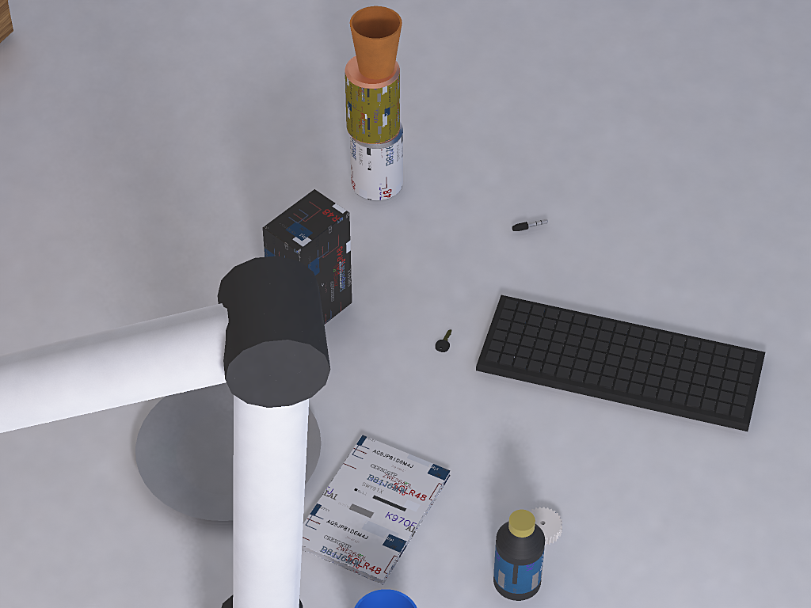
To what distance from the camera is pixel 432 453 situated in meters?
2.427

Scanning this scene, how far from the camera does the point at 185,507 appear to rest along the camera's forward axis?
7.715 feet

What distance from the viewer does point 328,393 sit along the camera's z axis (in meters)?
2.491

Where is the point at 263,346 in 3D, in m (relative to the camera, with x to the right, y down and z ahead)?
(-0.124, 0.037, 1.673)

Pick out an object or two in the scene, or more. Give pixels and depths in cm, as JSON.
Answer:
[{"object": "keyboard", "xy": [622, 362], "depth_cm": 250.5}, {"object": "book", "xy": [372, 509], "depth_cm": 235.7}]

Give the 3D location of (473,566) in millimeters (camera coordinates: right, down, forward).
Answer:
(81, 316, 2313)

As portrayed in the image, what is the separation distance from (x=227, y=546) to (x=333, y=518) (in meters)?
0.133

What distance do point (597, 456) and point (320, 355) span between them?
0.811 metres

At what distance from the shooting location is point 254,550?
1931mm

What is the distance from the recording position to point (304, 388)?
172.3 centimetres

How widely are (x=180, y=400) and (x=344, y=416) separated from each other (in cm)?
21.2

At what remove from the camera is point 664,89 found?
288.6 cm

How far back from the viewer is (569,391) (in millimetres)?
2492

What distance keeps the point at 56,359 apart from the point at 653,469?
92.7 cm

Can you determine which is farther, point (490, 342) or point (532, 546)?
point (490, 342)

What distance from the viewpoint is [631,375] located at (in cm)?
249.5

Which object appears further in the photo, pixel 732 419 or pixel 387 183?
pixel 387 183

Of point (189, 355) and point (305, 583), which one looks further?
point (305, 583)
